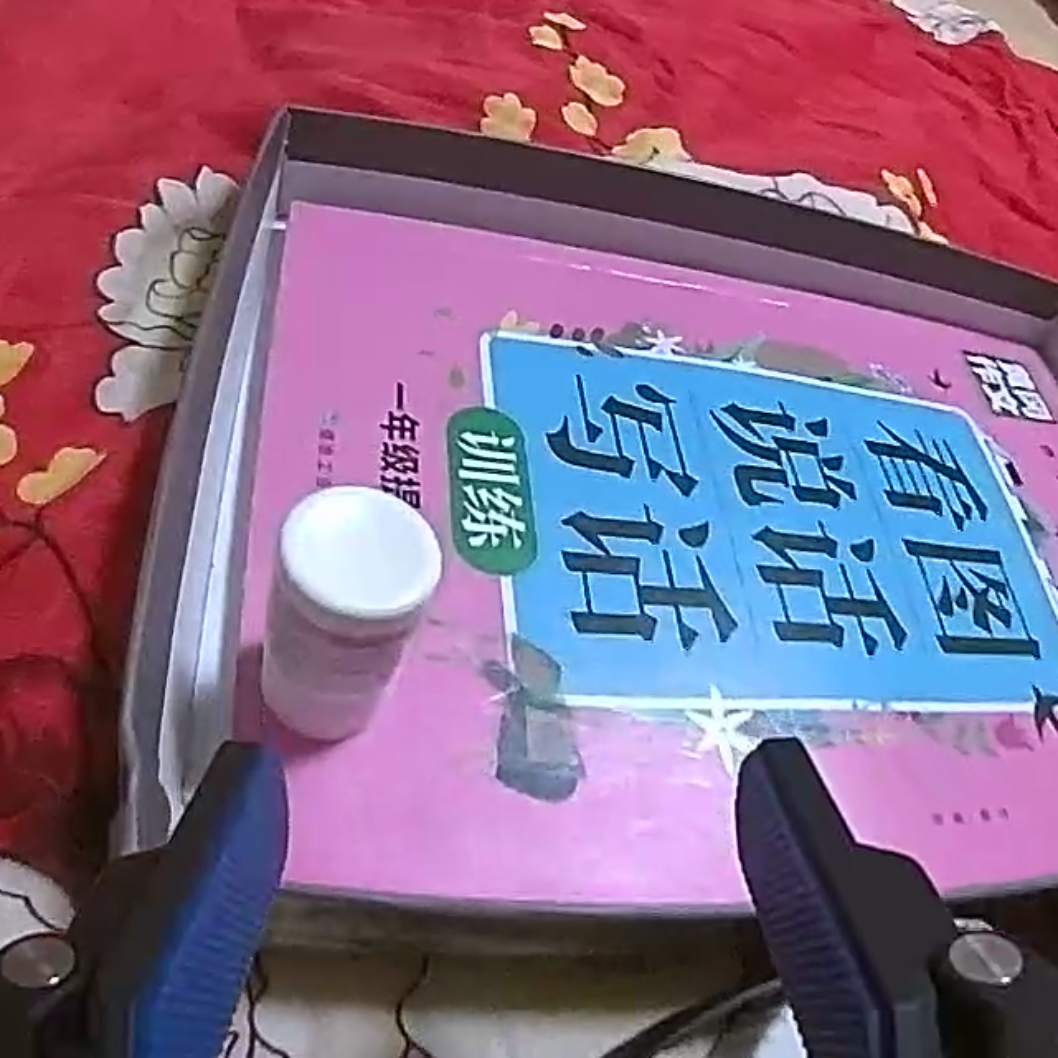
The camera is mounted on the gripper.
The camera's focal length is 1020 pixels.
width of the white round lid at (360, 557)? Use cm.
2.7 cm
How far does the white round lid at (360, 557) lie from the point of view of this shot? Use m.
0.163 m
